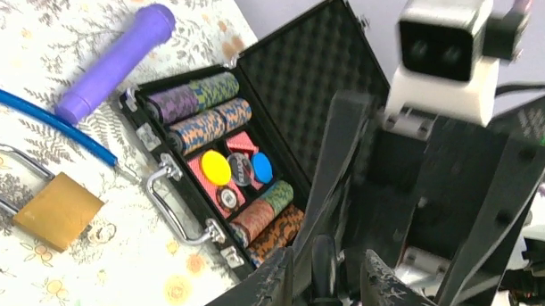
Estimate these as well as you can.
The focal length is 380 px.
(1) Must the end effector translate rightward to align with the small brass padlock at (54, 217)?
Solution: Nope.
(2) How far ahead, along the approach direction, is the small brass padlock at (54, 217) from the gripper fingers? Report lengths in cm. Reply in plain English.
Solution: Measured along the approach axis, the fingertips are short of the small brass padlock at (54, 217) by 14cm.
